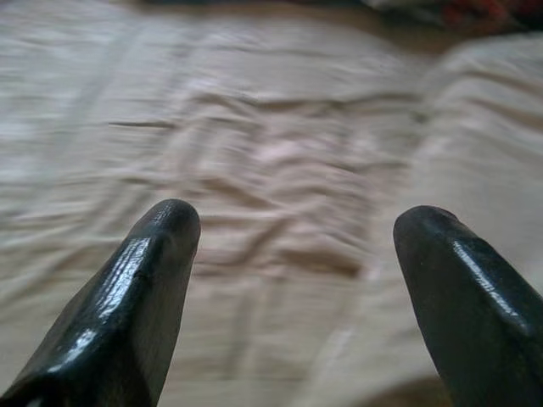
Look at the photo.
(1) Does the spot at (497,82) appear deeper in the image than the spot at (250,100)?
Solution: Nope
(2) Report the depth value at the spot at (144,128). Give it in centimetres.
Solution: Roughly 52.8 cm.
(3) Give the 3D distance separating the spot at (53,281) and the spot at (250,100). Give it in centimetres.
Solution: Best guess: 39.7 cm.
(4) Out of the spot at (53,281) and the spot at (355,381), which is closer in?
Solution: The spot at (355,381) is in front.
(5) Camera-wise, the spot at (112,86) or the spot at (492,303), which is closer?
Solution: The spot at (492,303) is closer to the camera.
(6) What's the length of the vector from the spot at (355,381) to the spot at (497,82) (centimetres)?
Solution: Estimated: 42.4 cm.
